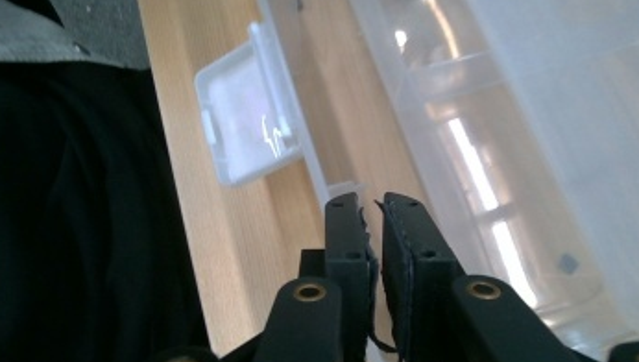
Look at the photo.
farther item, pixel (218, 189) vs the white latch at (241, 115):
pixel (218, 189)
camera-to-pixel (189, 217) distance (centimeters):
26.8
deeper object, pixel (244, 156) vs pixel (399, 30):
pixel (399, 30)
